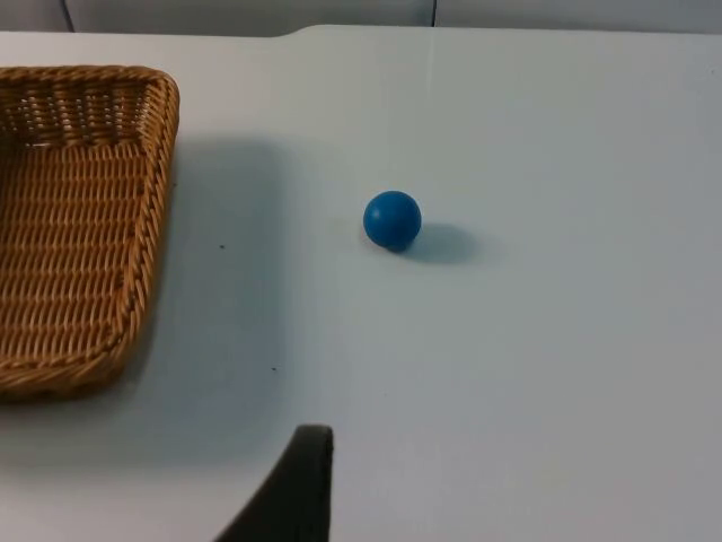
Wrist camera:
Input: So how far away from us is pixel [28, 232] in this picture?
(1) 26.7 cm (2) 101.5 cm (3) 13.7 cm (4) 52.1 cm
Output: 4
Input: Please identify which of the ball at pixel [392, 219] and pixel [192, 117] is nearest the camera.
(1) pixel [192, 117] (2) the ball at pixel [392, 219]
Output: 2
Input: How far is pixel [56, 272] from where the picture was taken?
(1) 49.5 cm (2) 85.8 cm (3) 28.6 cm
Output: 1
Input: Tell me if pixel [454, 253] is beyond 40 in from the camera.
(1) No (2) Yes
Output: 1
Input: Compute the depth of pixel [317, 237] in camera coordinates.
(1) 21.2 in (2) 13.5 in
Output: 1
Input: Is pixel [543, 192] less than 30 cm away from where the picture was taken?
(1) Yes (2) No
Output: 2
